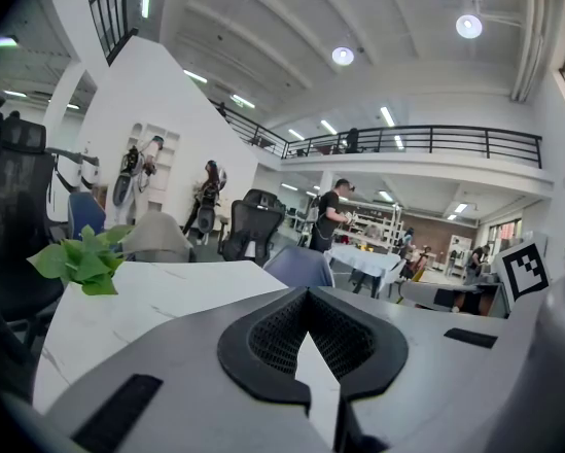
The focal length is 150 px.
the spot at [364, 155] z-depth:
3.01 m
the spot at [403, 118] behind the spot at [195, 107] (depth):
1.49 m
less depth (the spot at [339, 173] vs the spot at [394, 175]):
The spot at [394, 175]
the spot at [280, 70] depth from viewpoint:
4.09 m
